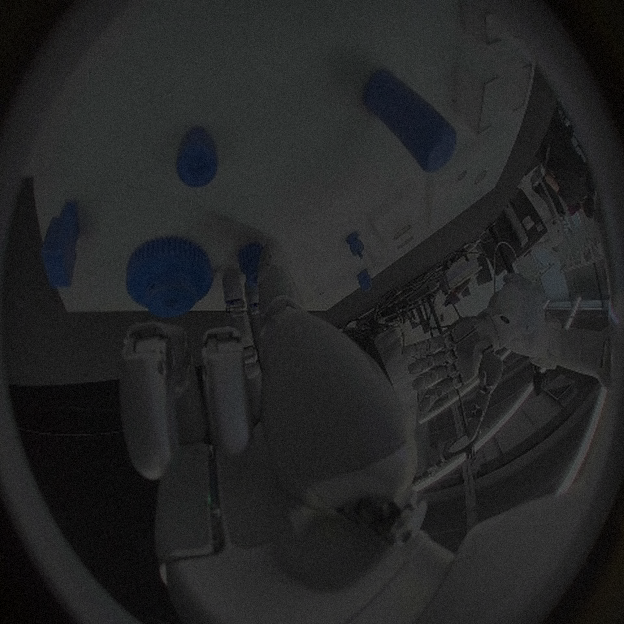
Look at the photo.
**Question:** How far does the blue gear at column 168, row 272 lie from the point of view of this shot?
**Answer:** 8.5 cm

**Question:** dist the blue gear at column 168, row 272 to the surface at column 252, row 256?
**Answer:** 5.7 cm

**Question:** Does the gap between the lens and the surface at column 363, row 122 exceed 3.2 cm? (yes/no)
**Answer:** yes

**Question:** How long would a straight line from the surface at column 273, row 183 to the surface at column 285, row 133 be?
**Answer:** 2.3 cm

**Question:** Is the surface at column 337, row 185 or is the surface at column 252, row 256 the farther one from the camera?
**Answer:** the surface at column 252, row 256

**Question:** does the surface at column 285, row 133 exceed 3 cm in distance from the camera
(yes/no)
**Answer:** yes

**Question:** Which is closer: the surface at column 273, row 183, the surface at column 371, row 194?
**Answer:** the surface at column 273, row 183

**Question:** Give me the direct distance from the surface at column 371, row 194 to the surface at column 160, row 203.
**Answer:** 14.0 cm

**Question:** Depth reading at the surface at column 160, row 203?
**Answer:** 6.2 cm

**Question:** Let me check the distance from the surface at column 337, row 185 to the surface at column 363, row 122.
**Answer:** 3.7 cm

